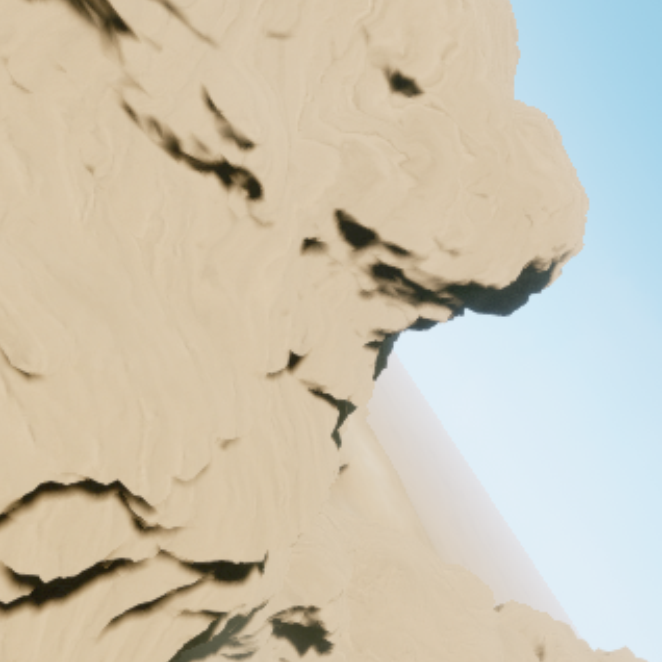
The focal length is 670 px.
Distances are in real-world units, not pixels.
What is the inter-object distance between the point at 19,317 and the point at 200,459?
29.9ft

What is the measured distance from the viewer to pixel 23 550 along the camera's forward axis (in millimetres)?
27598

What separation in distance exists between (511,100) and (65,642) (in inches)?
1639

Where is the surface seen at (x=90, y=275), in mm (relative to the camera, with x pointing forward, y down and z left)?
(30789, -2243, 9769)

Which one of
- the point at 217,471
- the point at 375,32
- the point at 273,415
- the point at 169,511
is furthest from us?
the point at 375,32

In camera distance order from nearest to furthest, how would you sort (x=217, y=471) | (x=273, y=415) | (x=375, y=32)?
(x=217, y=471)
(x=273, y=415)
(x=375, y=32)

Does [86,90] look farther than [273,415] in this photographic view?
No

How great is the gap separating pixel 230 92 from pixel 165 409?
15.1 meters

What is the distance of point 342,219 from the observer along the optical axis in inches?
1446

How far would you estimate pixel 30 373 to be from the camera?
90.3 feet

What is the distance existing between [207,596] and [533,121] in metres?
35.7

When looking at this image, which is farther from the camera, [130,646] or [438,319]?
[438,319]

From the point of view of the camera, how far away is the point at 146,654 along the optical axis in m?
34.4

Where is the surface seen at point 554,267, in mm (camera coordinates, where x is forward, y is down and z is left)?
(47929, -4743, -16952)

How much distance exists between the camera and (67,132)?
32.6m

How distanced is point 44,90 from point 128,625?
24.6 meters

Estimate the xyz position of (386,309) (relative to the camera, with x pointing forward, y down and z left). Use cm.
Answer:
(3986, -125, -359)

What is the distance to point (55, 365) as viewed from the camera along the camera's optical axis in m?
27.6

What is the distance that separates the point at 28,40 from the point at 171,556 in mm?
23416

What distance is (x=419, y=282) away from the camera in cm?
3860

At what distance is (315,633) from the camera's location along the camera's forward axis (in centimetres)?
6103

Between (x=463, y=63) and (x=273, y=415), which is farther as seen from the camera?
(x=463, y=63)

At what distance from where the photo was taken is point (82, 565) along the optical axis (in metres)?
28.5
